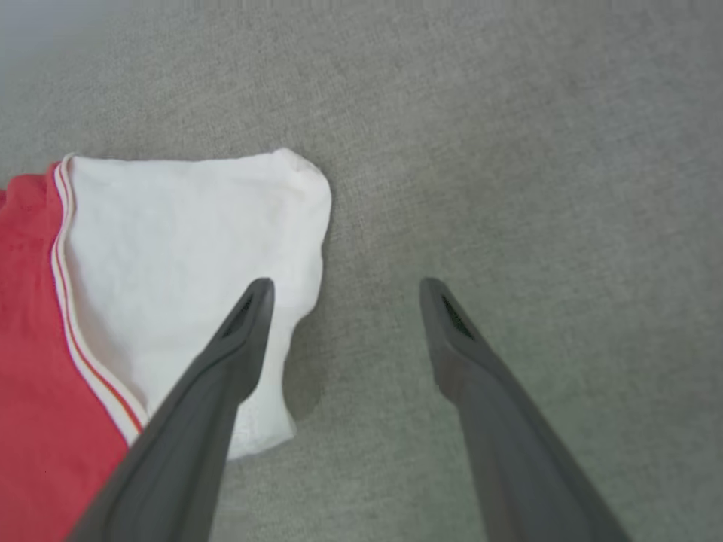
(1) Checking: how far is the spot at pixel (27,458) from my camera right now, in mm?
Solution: 163 millimetres.
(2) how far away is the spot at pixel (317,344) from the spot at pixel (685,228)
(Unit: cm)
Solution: 14.2 centimetres.
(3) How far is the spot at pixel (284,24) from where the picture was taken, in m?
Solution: 0.170 metres.
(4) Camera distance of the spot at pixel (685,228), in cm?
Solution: 13.5 centimetres.
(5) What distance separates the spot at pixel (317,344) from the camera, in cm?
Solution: 14.6 centimetres.
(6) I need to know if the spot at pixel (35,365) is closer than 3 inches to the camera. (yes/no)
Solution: No.
